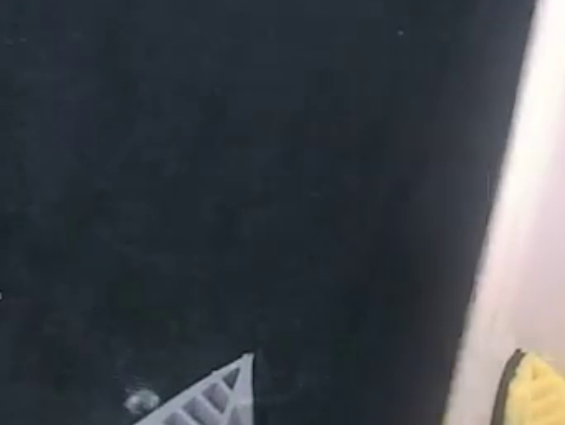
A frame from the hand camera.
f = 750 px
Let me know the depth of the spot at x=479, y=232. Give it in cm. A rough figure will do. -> 16
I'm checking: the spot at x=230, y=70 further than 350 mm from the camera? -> Nope.
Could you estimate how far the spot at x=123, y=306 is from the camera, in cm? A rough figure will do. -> 16
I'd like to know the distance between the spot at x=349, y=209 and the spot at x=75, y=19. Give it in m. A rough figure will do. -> 0.07
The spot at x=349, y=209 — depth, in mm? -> 157
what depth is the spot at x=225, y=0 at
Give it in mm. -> 157
